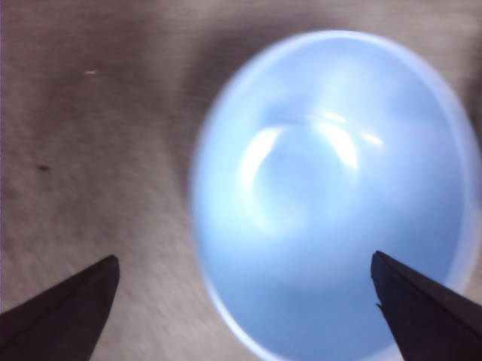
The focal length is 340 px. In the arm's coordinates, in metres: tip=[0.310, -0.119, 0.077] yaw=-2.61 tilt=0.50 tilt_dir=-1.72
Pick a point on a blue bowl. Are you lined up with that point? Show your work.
Blue bowl: at (331, 195)
Spot straight below the gripper: (219, 244)
Gap right in the image ≈ 0.069 m
Gap up in the image ≈ 0.022 m
Image right, in the arm's axes = (cos(yaw), sin(yaw)) = (cos(-2.61), sin(-2.61)) = (-0.862, -0.507)
Image up, in the arm's axes = (-sin(yaw), cos(yaw)) = (0.507, -0.862)
Move = gap right × image right + gap up × image up = 0.069 × (-0.862, -0.507) + 0.022 × (0.507, -0.862) = (-0.048, -0.054) m
New position = tip + move = (0.310, -0.119) + (-0.048, -0.054) = (0.262, -0.173) m
Length of the move = √((-0.048)² + (-0.054)²) = 0.072 m
Lined up (within 0.02 m)? 0.072 ≥ 0.02, so no
